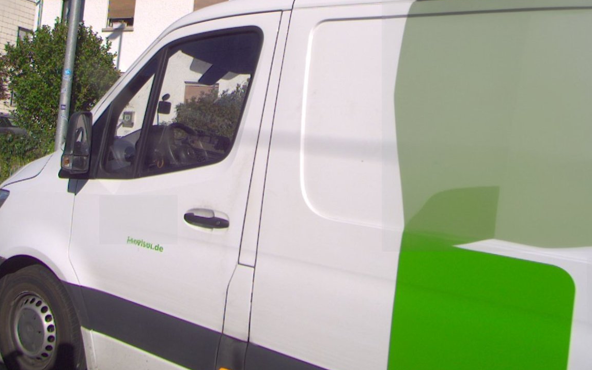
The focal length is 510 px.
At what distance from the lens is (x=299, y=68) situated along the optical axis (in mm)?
2169

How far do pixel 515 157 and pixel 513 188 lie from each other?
422 millimetres

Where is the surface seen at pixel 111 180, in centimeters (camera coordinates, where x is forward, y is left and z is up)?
(253, 95, 2)

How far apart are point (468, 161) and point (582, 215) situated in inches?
14.5

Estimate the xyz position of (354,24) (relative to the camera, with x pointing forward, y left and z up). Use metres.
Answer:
(2.11, -0.23, 0.63)

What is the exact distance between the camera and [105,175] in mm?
2560

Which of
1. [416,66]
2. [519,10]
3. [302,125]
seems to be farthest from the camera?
[302,125]

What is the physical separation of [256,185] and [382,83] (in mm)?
652

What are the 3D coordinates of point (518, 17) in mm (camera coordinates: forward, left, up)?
(1868, -764, 564)

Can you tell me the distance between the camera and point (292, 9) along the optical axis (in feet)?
7.15

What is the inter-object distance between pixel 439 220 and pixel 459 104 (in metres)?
0.41

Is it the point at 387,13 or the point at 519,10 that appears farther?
the point at 387,13

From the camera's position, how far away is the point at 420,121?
6.50ft

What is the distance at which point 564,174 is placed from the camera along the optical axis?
1.78 metres

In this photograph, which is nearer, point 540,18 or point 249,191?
point 540,18

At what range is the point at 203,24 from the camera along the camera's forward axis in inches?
93.6

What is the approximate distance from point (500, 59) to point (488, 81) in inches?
3.4

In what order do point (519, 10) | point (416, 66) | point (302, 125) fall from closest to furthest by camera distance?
1. point (519, 10)
2. point (416, 66)
3. point (302, 125)

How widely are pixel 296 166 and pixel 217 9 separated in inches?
33.7

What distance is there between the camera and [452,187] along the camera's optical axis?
6.25ft

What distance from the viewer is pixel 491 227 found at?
1.86 m

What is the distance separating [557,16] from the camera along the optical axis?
1.84 metres

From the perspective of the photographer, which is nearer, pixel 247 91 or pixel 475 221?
pixel 475 221
